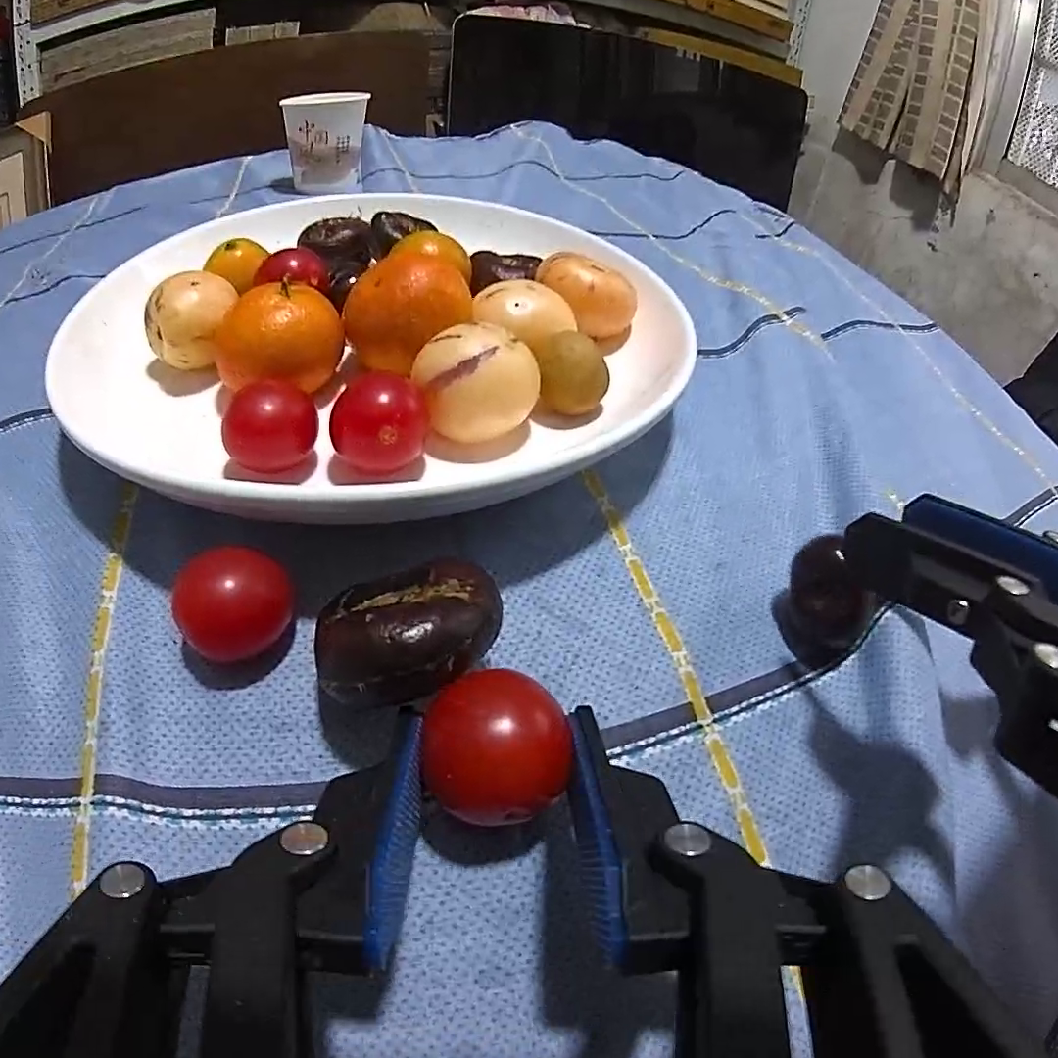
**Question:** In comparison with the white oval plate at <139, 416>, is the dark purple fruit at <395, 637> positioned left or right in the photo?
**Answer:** Right.

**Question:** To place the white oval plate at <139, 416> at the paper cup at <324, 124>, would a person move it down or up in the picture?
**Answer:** Up.

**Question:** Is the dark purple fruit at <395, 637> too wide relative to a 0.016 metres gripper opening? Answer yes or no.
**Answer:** Yes.

